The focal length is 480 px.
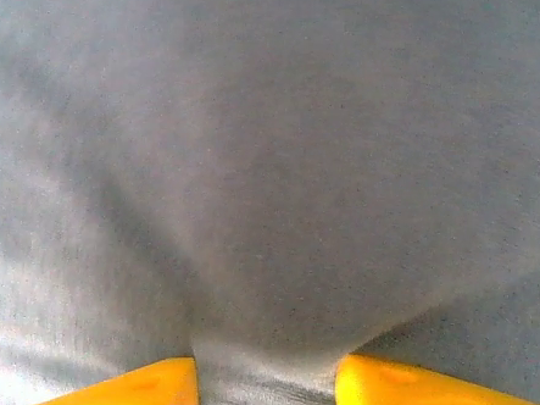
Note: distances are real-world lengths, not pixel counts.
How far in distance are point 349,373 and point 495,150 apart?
47mm

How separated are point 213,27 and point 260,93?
11 mm

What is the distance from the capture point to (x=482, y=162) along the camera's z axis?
0.226ft

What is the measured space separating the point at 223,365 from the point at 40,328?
39 millimetres

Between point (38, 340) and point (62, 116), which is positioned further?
point (38, 340)

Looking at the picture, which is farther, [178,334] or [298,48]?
[178,334]

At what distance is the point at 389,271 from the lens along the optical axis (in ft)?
0.263

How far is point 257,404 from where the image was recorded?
0.332 feet

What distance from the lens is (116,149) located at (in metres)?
0.076

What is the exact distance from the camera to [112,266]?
0.088m

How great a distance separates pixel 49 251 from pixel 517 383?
0.297 feet

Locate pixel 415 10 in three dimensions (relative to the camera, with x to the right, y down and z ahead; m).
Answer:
(0.019, -0.025, 0.061)

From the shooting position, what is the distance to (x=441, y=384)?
7.6 cm

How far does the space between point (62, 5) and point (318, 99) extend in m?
0.039

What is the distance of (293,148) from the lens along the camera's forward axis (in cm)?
7.2

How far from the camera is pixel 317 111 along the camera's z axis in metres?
0.069

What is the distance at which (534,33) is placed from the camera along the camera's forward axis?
0.197ft

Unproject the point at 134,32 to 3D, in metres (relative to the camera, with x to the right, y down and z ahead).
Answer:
(-0.019, -0.024, 0.067)

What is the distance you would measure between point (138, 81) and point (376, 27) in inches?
1.37

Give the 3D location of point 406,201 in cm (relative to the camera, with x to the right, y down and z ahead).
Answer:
(2.1, 0.0, 7.4)

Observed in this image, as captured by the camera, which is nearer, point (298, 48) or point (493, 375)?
point (298, 48)
